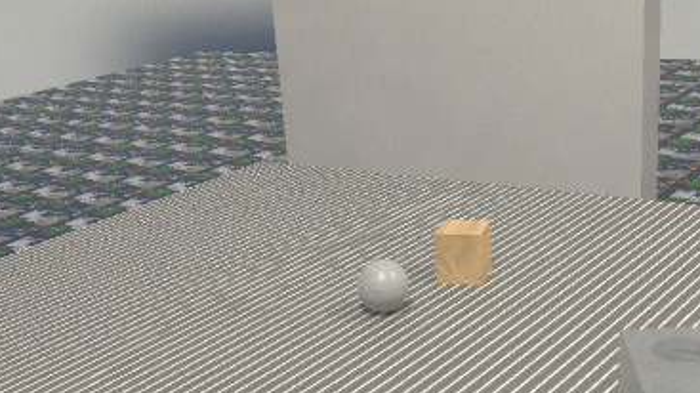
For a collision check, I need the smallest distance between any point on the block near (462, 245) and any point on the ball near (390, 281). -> Roughly 4.0 cm
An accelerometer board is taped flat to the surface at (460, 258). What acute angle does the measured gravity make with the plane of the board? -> Roughly 0°
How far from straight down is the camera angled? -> Roughly 74°
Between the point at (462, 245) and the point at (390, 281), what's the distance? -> Roughly 7.3 cm
